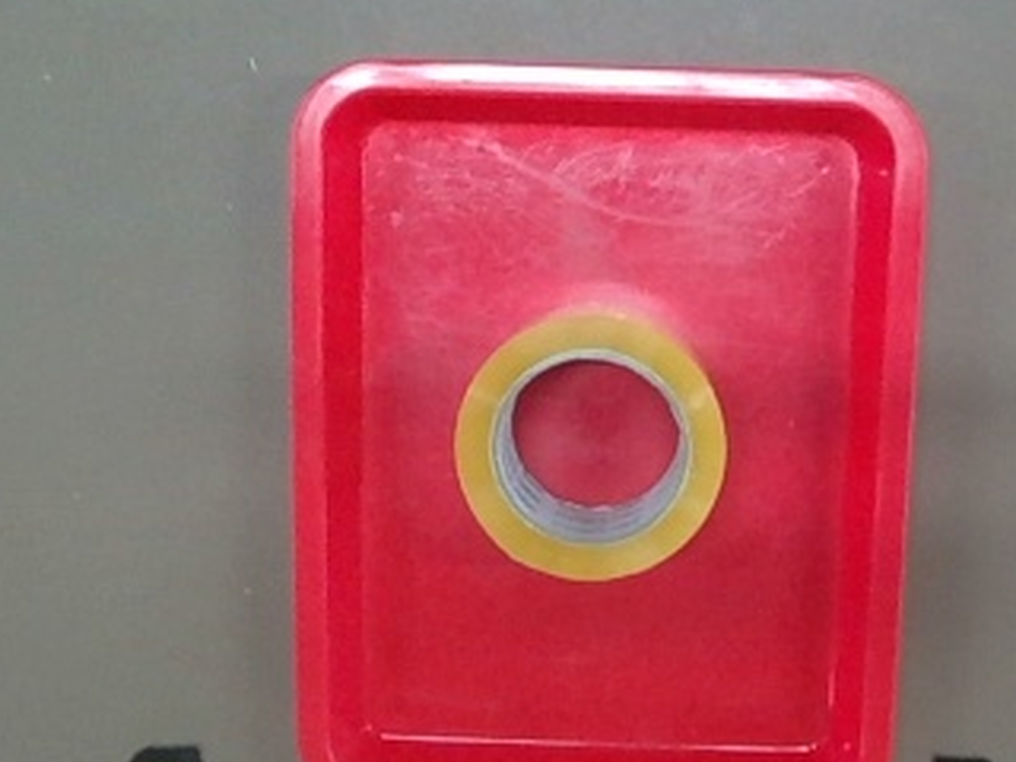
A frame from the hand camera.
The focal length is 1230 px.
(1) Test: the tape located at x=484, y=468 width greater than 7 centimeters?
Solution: yes
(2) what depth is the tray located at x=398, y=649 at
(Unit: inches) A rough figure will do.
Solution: 22 inches
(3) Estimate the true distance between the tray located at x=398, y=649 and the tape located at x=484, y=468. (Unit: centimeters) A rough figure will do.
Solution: 12 centimeters
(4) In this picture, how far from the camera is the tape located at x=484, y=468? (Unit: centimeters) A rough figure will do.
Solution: 50 centimeters
